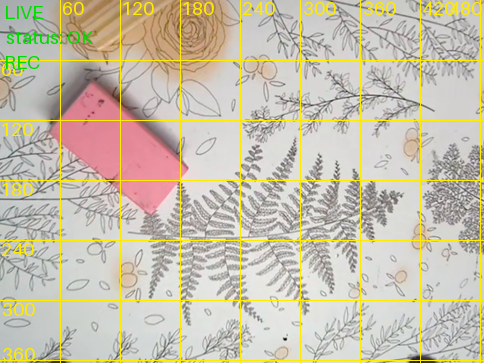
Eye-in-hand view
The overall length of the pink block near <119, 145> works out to 0.061 m.
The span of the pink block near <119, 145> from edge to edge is 0.031 m.
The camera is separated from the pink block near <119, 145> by 0.212 m.
